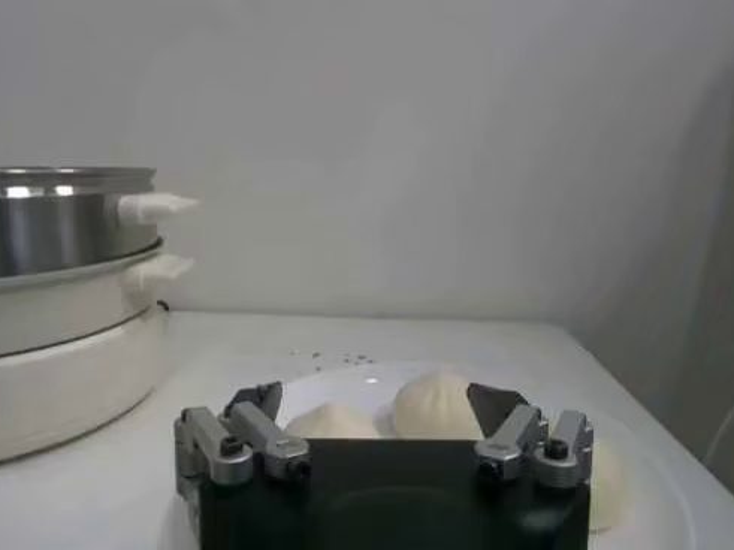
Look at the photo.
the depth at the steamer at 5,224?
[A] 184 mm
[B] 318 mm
B
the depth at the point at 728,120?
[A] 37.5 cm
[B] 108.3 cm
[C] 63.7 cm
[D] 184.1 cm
C
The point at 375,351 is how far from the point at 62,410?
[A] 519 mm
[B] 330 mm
B
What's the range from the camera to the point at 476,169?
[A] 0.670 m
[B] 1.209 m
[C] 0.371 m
A
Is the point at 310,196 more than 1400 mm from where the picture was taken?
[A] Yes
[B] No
B
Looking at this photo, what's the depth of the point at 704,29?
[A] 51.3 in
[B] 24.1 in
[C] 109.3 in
B
